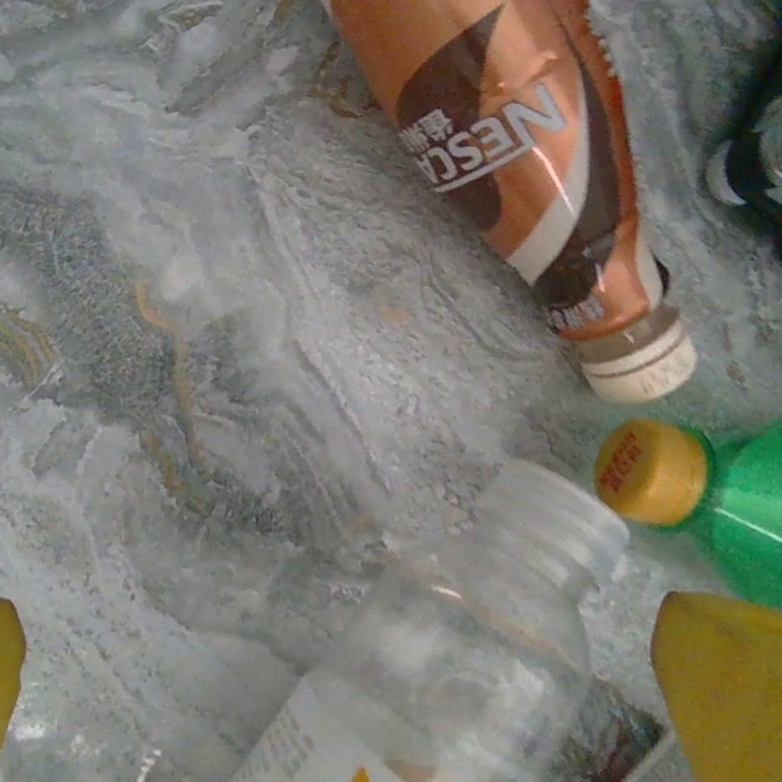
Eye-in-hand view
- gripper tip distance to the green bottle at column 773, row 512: 0.15 m.
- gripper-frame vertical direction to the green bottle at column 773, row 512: Down.
